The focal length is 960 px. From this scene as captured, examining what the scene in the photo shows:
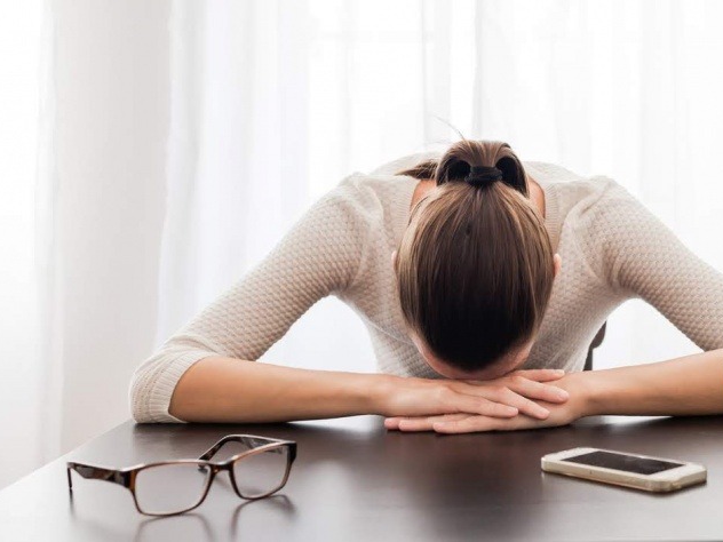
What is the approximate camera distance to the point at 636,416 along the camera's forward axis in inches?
41.8

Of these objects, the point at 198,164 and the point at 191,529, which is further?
the point at 198,164

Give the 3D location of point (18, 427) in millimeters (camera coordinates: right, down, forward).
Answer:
(-889, 405, 2498)

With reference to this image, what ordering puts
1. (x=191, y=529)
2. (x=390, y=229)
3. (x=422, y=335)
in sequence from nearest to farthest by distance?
(x=191, y=529), (x=422, y=335), (x=390, y=229)

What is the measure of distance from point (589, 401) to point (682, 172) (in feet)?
4.87

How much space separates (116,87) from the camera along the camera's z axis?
248 cm

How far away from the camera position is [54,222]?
246 centimetres

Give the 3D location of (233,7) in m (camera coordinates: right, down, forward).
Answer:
(-0.32, -0.67, 2.44)

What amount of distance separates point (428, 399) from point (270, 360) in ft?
4.73

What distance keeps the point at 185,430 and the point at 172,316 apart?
1.39 metres

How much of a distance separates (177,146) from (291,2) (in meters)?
0.46

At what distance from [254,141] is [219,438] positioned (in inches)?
59.5

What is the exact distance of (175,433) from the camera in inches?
41.2

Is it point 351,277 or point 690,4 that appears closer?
point 351,277

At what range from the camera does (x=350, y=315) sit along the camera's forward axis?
7.90 ft

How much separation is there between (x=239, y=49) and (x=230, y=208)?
1.33ft

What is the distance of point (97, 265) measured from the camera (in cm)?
248

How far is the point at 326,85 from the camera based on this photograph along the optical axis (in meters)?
2.41

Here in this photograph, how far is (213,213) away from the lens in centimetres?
242

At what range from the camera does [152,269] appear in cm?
246

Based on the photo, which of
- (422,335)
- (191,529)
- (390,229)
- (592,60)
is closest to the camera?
(191,529)

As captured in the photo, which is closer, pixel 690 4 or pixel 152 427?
pixel 152 427

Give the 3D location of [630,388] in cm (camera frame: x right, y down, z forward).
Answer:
(30, 13, 106)
